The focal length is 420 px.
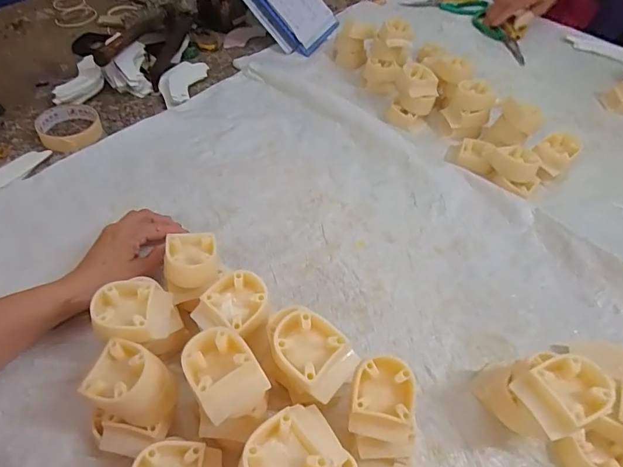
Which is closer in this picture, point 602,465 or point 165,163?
point 602,465

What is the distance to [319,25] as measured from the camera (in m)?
0.840

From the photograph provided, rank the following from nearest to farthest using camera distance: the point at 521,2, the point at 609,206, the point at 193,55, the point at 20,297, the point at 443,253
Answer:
1. the point at 20,297
2. the point at 443,253
3. the point at 609,206
4. the point at 193,55
5. the point at 521,2

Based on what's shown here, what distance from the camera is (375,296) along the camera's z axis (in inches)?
17.79

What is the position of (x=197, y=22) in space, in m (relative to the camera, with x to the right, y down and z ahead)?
(-0.215, -0.398, 0.771)

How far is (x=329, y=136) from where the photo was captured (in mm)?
614

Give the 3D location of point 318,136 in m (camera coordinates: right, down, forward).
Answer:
(0.009, -0.141, 0.613)

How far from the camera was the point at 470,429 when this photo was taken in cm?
37.6

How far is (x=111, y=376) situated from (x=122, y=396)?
0.099ft

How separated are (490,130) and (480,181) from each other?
0.363ft

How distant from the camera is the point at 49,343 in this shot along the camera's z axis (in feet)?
1.223

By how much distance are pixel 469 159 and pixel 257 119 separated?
12.07 inches

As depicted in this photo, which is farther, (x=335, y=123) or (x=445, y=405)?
(x=335, y=123)

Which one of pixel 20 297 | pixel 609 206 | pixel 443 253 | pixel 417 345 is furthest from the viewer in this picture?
pixel 609 206

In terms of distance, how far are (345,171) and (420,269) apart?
0.569ft

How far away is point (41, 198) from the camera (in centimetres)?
48.1

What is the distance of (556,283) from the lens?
49.2 cm

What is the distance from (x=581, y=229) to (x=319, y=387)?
415 millimetres

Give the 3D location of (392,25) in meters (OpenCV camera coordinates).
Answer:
(0.127, -0.330, 0.681)

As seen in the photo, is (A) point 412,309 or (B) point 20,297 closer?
(B) point 20,297

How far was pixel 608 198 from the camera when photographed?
1.941 feet

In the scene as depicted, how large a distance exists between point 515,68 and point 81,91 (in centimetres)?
76.0

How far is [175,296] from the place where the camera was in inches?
14.54
